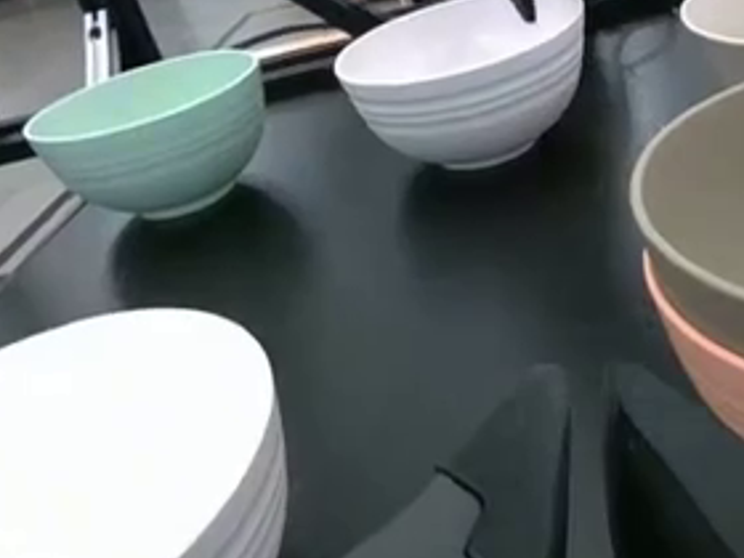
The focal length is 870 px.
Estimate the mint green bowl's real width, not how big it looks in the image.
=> 12.6 centimeters.
